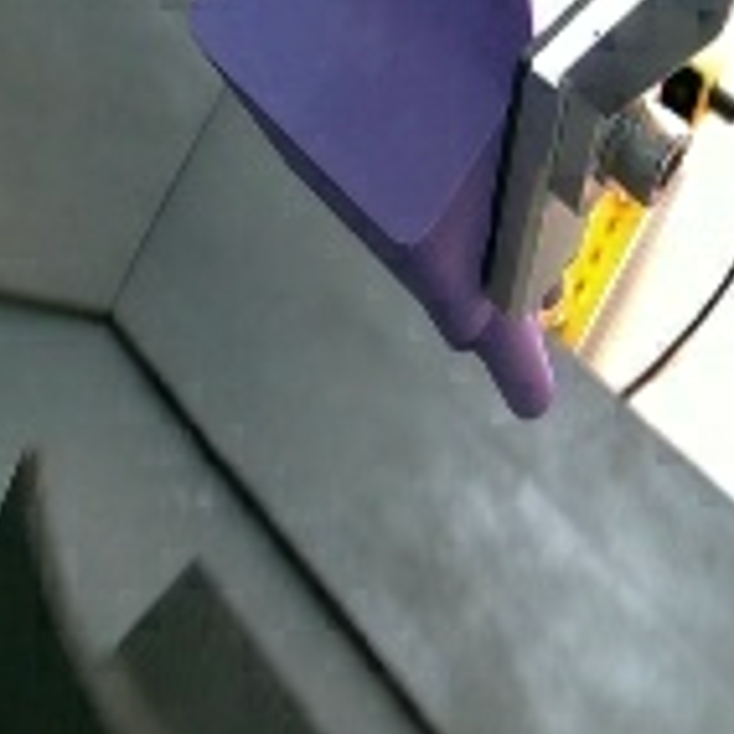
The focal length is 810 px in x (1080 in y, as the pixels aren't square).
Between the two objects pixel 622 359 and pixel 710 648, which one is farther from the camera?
pixel 622 359

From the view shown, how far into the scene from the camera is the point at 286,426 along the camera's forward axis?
479 mm

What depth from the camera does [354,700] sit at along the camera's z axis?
39.3 cm

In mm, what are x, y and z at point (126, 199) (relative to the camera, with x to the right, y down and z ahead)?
(-161, -85, 535)

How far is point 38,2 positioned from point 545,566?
0.388 meters

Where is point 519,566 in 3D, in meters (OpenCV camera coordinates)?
(0.082, 0.080, 0.442)

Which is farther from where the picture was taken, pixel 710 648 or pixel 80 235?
pixel 80 235

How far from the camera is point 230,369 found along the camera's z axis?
0.498m

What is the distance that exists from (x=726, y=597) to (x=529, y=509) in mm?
108

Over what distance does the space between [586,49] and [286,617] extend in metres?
0.338

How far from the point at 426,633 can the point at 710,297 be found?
28.4 cm

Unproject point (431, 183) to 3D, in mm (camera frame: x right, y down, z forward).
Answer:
(9, -20, 114)

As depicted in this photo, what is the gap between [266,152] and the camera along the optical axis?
58.8cm

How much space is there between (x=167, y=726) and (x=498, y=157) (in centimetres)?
22.9

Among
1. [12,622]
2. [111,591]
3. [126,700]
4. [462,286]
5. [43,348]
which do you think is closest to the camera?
[462,286]

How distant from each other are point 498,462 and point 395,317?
3.91 inches

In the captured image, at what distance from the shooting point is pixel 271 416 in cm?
48.2

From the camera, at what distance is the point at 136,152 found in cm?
54.5

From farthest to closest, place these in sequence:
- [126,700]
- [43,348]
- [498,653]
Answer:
[43,348], [498,653], [126,700]

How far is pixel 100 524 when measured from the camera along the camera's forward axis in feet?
1.206

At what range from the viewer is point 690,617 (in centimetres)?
43.2

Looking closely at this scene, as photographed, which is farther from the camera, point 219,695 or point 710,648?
point 710,648

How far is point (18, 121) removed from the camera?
1.516 ft
